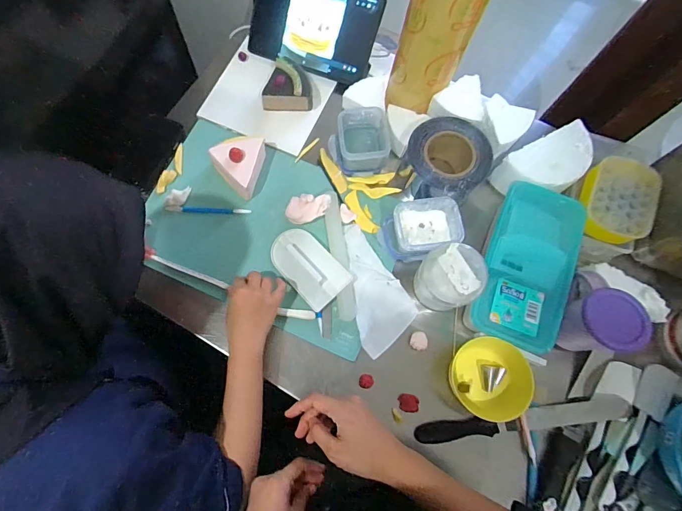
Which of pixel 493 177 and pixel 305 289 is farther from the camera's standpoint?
pixel 493 177

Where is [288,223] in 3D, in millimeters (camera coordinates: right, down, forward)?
(-94, -55, 666)

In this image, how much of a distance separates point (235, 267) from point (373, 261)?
233 millimetres

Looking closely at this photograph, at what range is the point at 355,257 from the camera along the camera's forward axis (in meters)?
0.655

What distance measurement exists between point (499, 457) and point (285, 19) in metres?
0.817

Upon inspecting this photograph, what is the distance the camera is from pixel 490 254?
0.624m

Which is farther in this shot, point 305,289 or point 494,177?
point 494,177

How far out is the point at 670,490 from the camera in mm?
566

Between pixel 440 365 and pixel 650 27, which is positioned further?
pixel 650 27

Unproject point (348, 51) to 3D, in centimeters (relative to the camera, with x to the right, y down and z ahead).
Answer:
(1.1, -37.9, 71.9)

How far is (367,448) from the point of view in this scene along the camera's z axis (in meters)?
0.401

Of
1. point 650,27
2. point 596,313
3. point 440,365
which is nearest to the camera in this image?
point 596,313

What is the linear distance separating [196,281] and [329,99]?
0.422 metres

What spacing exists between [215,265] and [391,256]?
0.300 metres

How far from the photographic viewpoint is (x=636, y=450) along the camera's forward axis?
1.961 feet

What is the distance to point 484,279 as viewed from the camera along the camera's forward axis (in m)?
0.555

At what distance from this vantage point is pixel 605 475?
1.903ft

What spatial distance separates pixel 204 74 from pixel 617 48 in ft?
2.628

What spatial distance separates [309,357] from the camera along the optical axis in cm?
61.5

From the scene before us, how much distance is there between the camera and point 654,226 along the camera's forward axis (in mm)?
660

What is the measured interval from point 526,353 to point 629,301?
14.9 cm

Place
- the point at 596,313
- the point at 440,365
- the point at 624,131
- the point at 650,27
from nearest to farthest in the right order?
the point at 596,313 < the point at 440,365 < the point at 650,27 < the point at 624,131

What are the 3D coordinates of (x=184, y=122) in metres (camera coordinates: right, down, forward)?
(-0.297, -0.251, 0.703)
